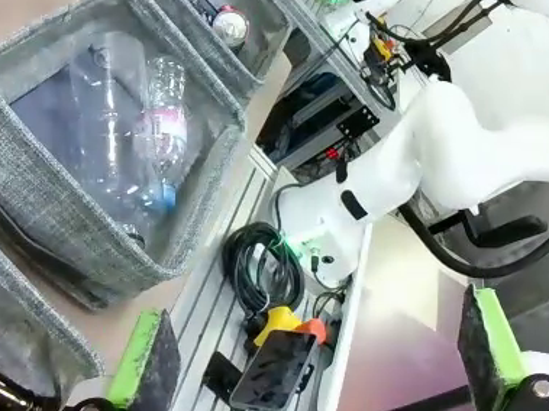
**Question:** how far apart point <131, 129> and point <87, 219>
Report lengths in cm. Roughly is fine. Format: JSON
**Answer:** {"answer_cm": 20}

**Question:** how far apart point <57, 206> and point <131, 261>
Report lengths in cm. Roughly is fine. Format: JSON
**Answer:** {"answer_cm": 7}

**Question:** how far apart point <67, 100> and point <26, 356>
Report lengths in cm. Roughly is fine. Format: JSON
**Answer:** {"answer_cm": 25}

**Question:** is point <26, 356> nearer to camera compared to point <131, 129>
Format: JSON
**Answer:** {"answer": true}

